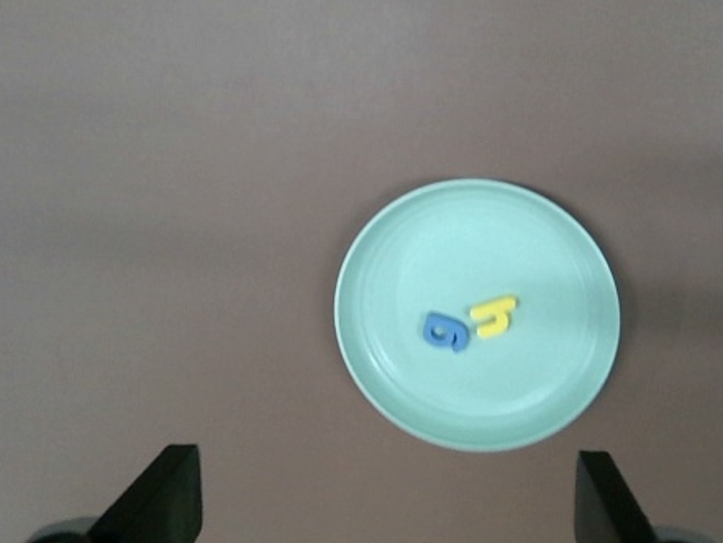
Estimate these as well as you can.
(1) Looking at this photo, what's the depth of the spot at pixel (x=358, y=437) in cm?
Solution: 51.8 cm.
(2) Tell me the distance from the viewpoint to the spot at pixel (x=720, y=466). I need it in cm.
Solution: 44.9 cm.
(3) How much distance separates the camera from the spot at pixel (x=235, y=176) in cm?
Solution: 48.3 cm.
